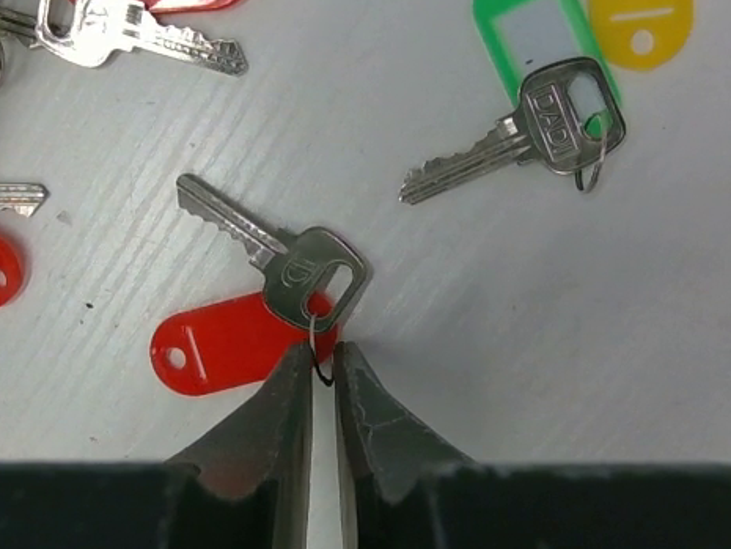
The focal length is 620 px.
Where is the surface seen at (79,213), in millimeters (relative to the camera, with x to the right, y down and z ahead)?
(-73, -16, 152)

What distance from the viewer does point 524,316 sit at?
151 mm

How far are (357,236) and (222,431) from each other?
0.236ft

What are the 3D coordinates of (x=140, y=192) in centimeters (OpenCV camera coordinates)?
(-5.6, -2.1, 15.1)

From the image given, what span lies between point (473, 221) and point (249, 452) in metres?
0.088

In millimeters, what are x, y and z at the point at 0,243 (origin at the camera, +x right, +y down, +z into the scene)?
(-92, -8, 150)

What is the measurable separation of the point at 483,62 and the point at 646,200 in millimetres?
50

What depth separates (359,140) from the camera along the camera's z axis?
0.487ft

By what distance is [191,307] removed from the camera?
0.153 m

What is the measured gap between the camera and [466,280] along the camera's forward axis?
150mm

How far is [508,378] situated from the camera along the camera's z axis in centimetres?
15.2

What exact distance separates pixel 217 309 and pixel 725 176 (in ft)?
0.407

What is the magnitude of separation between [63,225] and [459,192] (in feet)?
0.328

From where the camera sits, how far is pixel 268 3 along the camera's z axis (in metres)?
0.146

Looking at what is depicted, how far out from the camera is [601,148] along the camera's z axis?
0.143m

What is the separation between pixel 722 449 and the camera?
0.497 ft

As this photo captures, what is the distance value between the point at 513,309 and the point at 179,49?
103 millimetres

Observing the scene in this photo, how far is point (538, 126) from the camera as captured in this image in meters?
0.144
